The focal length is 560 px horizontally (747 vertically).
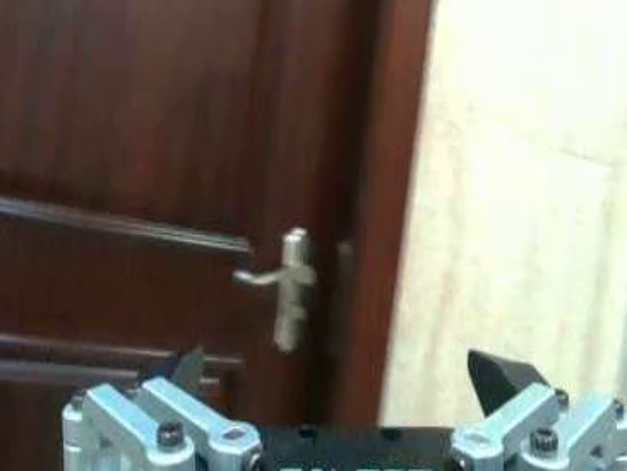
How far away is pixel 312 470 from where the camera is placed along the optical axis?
5.61 inches

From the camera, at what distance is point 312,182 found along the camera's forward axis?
90.8 centimetres

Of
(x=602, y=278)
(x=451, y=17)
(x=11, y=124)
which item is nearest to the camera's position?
(x=11, y=124)

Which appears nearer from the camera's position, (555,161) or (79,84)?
(79,84)

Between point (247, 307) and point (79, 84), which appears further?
point (247, 307)

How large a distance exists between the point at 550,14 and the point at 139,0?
0.657 m

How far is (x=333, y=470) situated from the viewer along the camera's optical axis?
0.466ft

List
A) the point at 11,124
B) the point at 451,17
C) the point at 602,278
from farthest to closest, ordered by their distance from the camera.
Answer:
1. the point at 602,278
2. the point at 451,17
3. the point at 11,124

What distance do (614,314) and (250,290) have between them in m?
0.639

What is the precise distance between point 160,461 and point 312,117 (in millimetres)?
785

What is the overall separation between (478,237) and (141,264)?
522 mm

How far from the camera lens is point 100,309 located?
2.684 ft

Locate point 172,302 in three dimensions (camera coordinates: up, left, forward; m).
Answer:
(-0.074, 0.214, 0.850)

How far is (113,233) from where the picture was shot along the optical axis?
817 millimetres

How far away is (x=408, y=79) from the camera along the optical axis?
2.708 feet

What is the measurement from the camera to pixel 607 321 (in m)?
1.002

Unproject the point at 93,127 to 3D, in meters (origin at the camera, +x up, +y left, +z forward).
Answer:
(0.117, 0.318, 0.799)

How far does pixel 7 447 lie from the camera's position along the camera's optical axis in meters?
0.799

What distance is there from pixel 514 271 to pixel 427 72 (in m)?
0.288

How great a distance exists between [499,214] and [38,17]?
72.6cm

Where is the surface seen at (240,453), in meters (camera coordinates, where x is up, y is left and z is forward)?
(-0.039, 0.018, 0.138)

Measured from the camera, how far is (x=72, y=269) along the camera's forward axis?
0.802 meters

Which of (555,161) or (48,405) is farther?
(555,161)
